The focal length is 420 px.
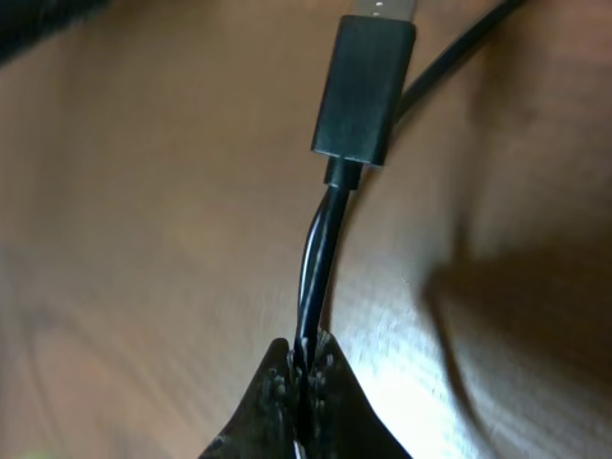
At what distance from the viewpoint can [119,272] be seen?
0.202 metres

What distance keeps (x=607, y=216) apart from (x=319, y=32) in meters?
0.105

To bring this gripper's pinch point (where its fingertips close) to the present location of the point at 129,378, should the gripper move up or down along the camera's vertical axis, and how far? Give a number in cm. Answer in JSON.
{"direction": "down", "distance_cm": 3.7}

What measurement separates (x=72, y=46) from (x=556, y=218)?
0.260 m

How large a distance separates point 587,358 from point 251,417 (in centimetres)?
8.5

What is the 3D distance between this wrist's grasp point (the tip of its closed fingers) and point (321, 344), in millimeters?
11

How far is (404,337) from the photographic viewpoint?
125 millimetres

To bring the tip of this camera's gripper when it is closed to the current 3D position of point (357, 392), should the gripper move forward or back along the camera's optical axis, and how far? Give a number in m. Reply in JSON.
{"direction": "back", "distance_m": 0.022}

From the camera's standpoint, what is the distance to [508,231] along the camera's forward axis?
0.368ft

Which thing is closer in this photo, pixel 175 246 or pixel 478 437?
pixel 478 437

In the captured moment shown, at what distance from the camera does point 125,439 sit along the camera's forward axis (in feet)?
0.640

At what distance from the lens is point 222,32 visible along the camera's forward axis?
17.1 centimetres

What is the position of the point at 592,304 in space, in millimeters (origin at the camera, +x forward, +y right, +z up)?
(102, 69, -18)

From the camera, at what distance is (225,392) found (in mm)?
163

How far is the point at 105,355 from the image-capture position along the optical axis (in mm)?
206

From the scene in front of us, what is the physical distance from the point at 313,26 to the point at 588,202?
10.4 centimetres

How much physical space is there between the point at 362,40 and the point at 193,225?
12.0 cm

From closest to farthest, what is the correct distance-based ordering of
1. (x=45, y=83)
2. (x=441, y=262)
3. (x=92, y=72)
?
(x=441, y=262)
(x=92, y=72)
(x=45, y=83)

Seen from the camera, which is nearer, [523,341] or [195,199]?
[523,341]

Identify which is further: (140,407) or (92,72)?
(92,72)

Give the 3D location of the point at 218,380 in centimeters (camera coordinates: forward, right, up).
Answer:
(16.5, -3.5, -6.1)

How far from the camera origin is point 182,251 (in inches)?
7.03

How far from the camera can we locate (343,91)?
0.079 m

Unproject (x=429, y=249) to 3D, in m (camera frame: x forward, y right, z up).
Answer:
(0.123, 0.036, -0.006)

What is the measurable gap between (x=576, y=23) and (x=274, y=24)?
0.099m

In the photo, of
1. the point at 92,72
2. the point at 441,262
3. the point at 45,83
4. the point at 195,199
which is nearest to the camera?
the point at 441,262

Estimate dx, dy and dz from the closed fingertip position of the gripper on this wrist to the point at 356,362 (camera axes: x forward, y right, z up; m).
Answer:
(0.039, 0.019, -0.008)
